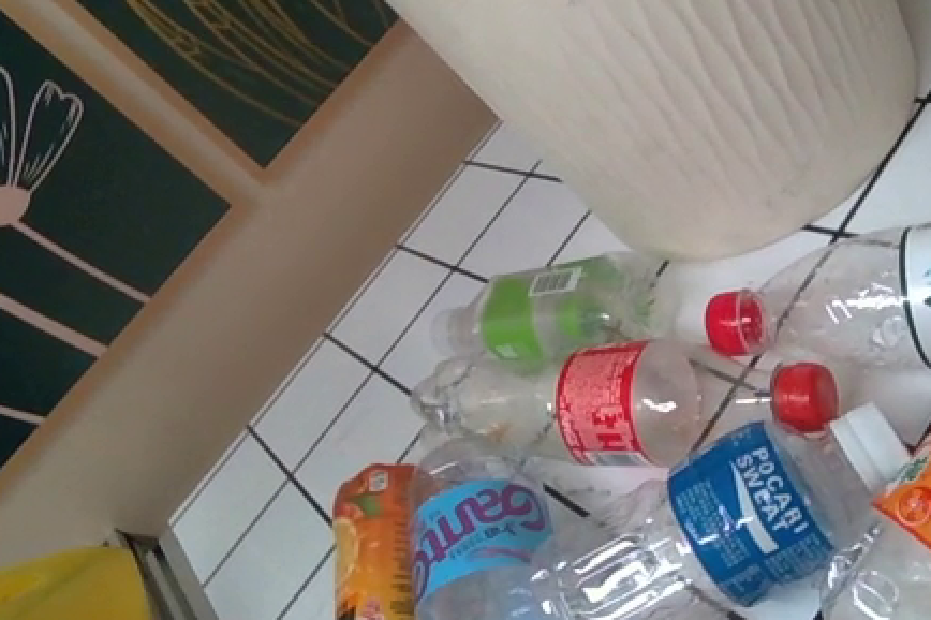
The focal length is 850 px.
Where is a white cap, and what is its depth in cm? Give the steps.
Position in the image: (865, 436)
Endpoints: (850, 459), (893, 431)
Size in pixels = √((893 - 850)² + (459 - 431)²) = 51 px
Actual size ≈ 2.0 cm
Depth = focal length × actual size / size in pixels = 850 × 2.0 / 51 = 33.3 cm
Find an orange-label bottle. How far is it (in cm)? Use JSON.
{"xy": [374, 599], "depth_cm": 41.2}
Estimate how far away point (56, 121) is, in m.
0.658
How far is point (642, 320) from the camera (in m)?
0.473
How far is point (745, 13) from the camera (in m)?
0.386
